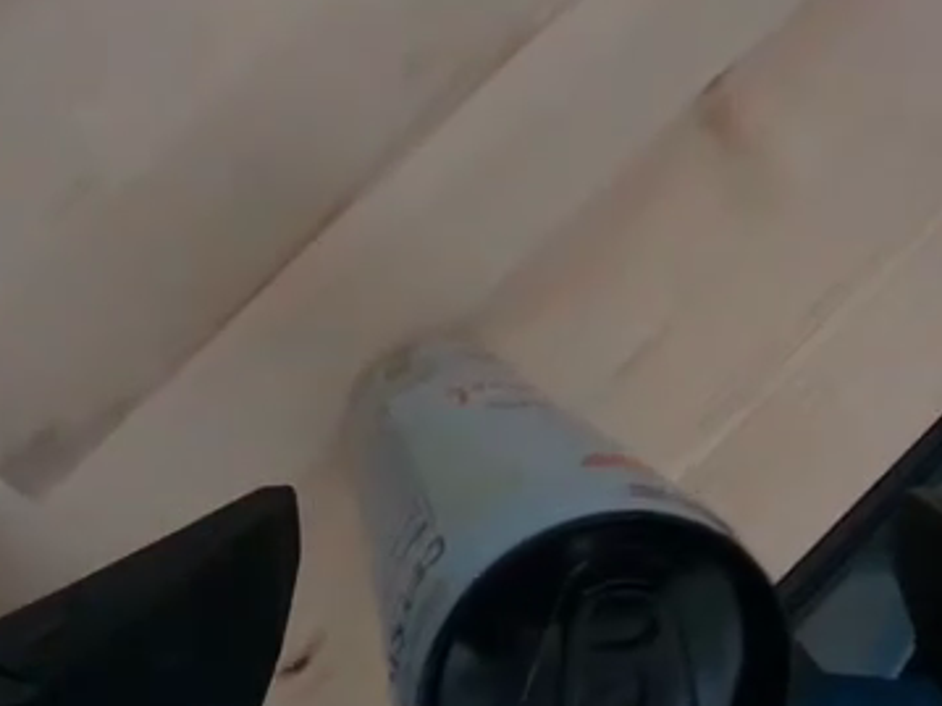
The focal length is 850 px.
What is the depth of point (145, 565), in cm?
7.8
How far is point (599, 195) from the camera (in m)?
0.27
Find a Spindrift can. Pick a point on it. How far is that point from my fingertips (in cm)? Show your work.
Where the fingertips would meet: at (611, 534), depth ≈ 11.0 cm
Spindrift can: at (583, 618), depth ≈ 12.0 cm
Forward = object depth − fingertip depth = 12.0 − 11.0 = 1.0 cm
Right of the fingertips ≈ -0.3 cm
Down from the fingertips ≈ 1.4 cm
Distance = √(forward² + right² + down²) = √(1.0² + (-0.3)² + 1.4²) = 1.7 cm
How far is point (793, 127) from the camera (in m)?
0.28
